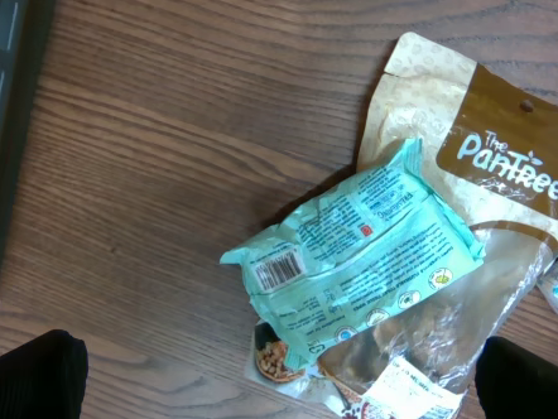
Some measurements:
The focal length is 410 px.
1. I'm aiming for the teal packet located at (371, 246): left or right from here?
right
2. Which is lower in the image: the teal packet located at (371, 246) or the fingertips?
the fingertips
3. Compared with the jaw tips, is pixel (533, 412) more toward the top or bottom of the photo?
bottom
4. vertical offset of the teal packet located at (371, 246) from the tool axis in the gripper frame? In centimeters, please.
3.9 cm down
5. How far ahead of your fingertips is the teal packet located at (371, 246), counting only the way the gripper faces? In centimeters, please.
11.4 cm
